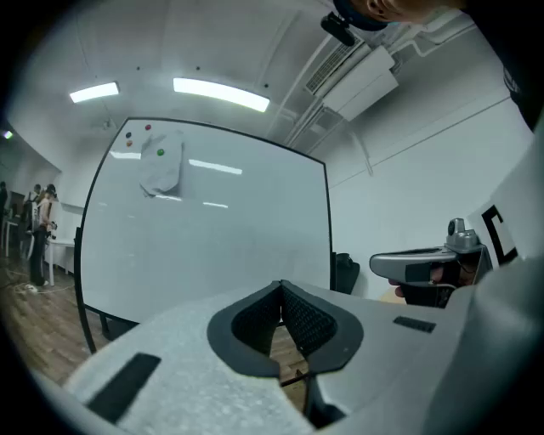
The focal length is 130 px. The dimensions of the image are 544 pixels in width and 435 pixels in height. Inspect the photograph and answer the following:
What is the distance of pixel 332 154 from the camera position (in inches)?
73.76

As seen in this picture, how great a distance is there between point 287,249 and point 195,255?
37.4 cm

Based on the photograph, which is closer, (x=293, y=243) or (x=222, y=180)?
(x=222, y=180)

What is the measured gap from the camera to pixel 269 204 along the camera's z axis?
0.570m

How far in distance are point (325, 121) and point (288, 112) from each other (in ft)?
2.115

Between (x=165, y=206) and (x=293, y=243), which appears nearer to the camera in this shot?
(x=165, y=206)

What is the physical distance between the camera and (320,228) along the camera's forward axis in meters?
0.665

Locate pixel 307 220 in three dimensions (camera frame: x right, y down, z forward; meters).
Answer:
(0.160, 0.018, 0.638)

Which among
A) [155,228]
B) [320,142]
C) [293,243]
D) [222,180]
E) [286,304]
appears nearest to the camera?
[286,304]

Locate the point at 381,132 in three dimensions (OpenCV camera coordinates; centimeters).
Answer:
(133.2, -107.6, 116.9)

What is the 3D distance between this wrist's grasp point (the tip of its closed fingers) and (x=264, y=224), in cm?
43.5

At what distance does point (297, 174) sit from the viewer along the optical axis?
2.202 ft

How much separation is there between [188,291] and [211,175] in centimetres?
45.9

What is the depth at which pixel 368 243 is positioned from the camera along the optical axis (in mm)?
1271

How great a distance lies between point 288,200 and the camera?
0.614 metres

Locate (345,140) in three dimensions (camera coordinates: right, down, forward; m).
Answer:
(1.071, -1.176, 1.659)

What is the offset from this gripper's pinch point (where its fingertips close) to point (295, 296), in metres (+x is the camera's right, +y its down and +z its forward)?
(0.006, 0.005, -0.026)

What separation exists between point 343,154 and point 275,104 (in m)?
1.274

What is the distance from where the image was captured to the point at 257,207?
0.544m

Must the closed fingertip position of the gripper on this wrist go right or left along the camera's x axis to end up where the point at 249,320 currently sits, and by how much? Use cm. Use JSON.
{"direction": "left", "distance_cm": 2.4}

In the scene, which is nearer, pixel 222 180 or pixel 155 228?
pixel 155 228

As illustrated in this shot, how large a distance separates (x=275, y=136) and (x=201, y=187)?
2200 mm

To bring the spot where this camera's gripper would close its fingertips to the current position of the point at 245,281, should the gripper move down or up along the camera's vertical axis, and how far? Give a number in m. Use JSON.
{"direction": "down", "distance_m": 0.199}

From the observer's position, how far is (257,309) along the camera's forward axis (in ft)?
0.236

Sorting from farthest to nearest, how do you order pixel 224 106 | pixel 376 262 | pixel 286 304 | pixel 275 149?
pixel 224 106
pixel 275 149
pixel 376 262
pixel 286 304

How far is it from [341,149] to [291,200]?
1.753 meters

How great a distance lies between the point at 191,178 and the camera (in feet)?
1.476
